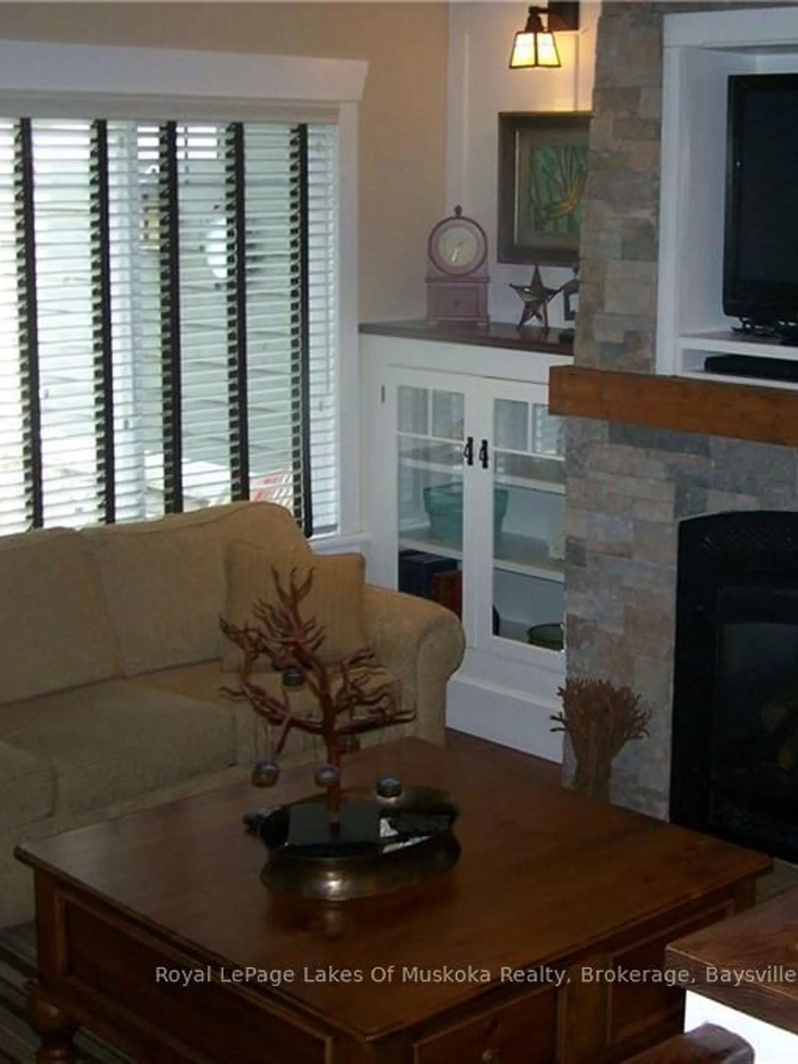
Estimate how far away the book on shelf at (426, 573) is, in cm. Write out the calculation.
Opposite edges: (397, 571), (459, 571)
True size ≈ 21.9 cm
Size in the image = 459 − 397 = 62 px
Focal length ≈ 1740 px
Distance = focal length × true size / size in the image = 1740 × 21.9 / 62 = 614.6 cm
